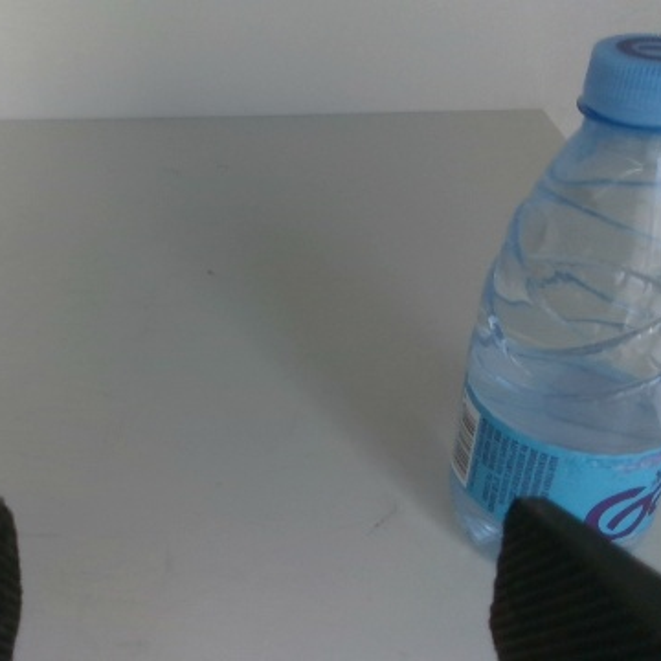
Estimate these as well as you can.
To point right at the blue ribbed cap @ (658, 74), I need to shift 9.4 cm right and 5.9 cm up.
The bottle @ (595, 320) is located 13.8 cm from the end effector's fingertips.
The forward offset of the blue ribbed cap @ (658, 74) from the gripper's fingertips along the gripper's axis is 9.8 cm.
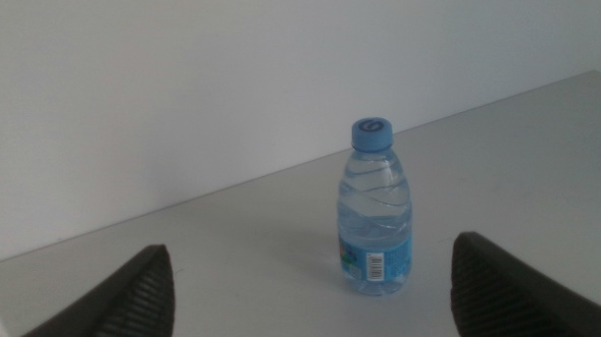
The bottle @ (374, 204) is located 25.9 cm from the end effector's fingertips.
